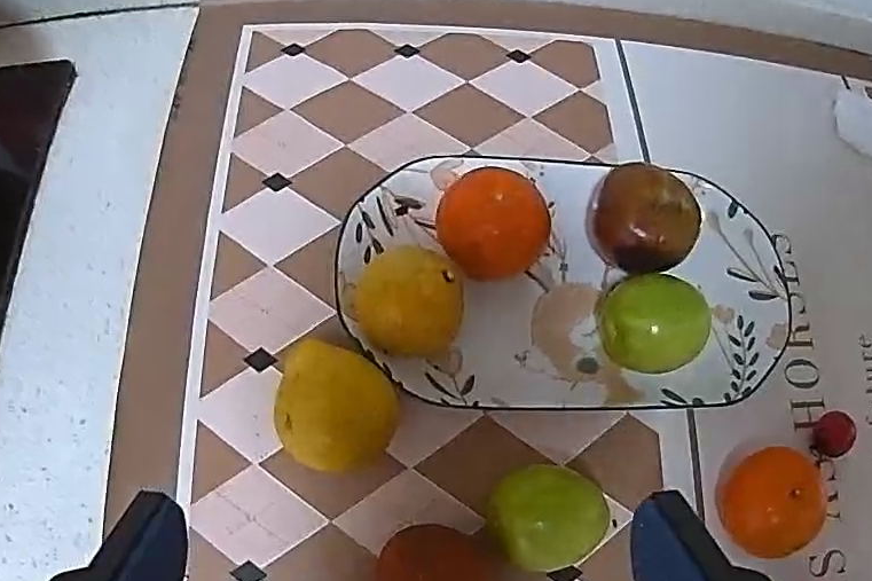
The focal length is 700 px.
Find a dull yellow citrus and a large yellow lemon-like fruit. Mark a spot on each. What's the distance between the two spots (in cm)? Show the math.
Dull yellow citrus: at (407, 301), depth: about 34.4 cm
Large yellow lemon-like fruit: at (335, 408), depth: about 32.5 cm
Difference across the image: about 6.0 cm
Depth difference = 34.4 - 32.5 = 1.9 cm
Distance = sqrt(difference across the image^2 + depth difference^2) = sqrt(6.0^2 + 1.9^2) = 6.3 cm
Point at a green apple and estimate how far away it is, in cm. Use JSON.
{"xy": [656, 324], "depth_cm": 35.0}
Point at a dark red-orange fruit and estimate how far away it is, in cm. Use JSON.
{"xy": [432, 580], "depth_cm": 30.1}
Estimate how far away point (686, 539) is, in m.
0.095
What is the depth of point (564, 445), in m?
0.379
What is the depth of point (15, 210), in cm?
42.3
